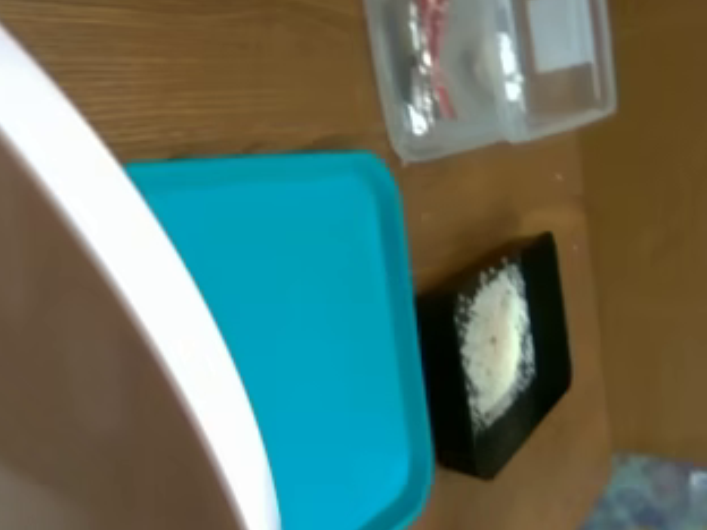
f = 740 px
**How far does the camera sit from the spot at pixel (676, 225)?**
104.4 cm.

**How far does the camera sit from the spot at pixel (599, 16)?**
83.4 cm.

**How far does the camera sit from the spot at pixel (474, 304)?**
75.9 cm.

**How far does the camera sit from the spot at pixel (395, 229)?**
61.8 cm.

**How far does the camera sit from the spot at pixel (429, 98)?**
66.1 cm.

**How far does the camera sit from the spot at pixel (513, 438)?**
76.3 cm.

